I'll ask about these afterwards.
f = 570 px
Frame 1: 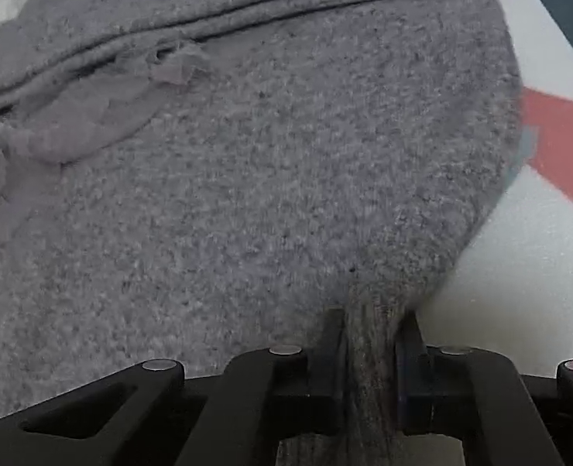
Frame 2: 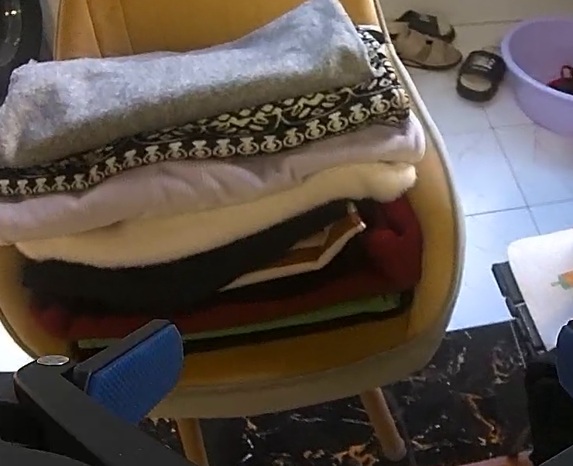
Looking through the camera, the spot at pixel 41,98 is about 600 millimeters away.
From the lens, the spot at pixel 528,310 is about 585 millimeters away.
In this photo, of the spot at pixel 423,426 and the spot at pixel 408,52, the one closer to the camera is the spot at pixel 423,426.
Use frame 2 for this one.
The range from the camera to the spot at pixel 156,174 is 571 millimeters.
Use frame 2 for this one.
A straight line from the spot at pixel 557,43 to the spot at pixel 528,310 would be 1325 millimeters long.
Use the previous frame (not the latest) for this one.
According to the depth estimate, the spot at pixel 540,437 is 66 millimeters from the camera.
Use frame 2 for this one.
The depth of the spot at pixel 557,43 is 1575 millimeters.
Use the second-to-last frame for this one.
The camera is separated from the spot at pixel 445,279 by 181 millimeters.
